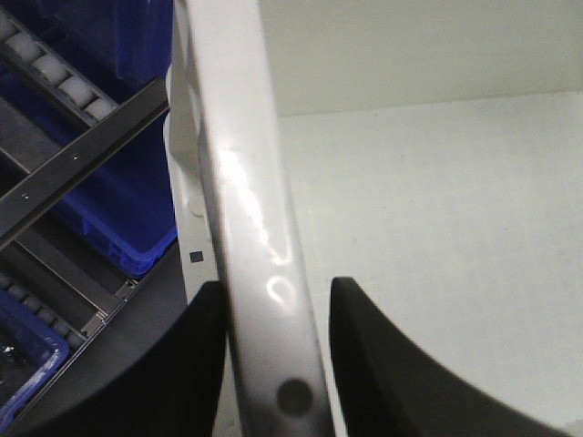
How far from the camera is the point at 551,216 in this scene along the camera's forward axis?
35.5 cm

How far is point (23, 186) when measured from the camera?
38.7 cm

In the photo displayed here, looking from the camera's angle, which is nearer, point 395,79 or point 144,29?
point 395,79

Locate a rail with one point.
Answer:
(74, 167)

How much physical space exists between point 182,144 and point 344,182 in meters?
0.115

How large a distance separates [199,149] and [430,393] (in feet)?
0.221

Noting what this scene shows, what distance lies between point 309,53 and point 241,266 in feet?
0.653

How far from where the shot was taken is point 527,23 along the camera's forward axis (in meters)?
0.282

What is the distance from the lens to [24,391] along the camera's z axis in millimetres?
753

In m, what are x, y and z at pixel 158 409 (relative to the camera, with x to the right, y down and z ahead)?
(-0.018, 0.030, 0.066)

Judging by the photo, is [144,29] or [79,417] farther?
[144,29]

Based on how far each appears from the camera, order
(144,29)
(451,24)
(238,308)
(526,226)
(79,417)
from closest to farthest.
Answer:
1. (79,417)
2. (238,308)
3. (451,24)
4. (526,226)
5. (144,29)

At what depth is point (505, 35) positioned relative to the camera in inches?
11.50

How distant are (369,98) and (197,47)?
24.2 cm

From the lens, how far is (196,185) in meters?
0.265

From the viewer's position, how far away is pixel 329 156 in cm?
31.1

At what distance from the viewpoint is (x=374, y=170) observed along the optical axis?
1.037 ft

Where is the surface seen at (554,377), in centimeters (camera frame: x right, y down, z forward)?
(20.3, 13.3, 33.9)
